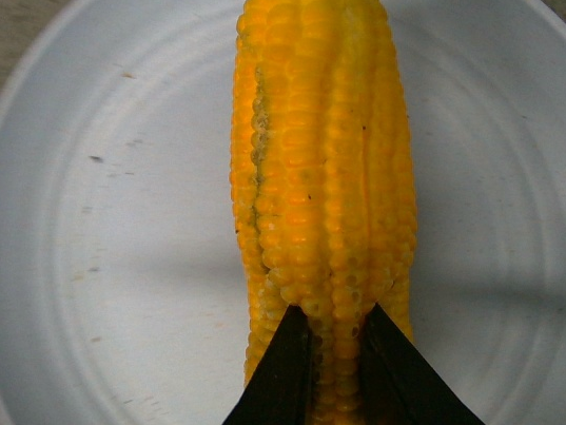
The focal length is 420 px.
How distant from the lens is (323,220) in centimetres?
8.8

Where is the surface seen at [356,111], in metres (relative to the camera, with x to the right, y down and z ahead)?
(0.016, -0.022, 0.091)

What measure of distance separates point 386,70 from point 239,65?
3.5cm

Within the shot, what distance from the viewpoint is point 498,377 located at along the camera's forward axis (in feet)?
0.436

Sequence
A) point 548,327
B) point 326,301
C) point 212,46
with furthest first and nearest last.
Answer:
1. point 212,46
2. point 548,327
3. point 326,301

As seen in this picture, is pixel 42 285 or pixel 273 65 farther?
pixel 42 285

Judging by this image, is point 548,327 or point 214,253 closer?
point 548,327

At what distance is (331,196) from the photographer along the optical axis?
8.9 centimetres

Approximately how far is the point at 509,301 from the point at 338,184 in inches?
3.21

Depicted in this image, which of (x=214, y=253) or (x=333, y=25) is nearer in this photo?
(x=333, y=25)

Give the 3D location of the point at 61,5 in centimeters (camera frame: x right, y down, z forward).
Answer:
(-9.2, -8.6, 17.3)

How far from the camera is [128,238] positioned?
0.524ft

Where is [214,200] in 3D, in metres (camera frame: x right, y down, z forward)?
(-0.025, -0.004, 0.153)

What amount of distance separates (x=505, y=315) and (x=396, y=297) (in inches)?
2.18

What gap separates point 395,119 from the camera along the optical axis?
97 mm

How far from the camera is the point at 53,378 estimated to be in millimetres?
159

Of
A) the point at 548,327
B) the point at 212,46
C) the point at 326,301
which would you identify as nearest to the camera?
the point at 326,301

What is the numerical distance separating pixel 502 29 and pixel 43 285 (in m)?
0.179

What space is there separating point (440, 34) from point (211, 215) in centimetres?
9.7

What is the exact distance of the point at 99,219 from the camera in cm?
16.1

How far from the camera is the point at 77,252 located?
0.532ft

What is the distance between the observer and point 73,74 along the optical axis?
0.148 m

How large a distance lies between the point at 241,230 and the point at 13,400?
11.8 cm
